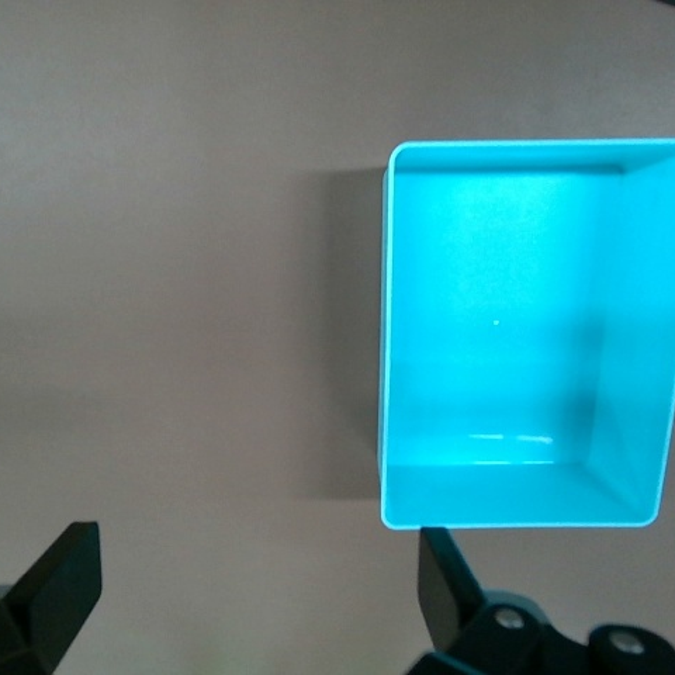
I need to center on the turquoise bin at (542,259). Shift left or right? Right
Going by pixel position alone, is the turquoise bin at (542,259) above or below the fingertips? Above
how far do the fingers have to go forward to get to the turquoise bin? 363mm
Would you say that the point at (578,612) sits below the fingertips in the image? Yes
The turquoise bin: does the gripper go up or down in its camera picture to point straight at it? Up
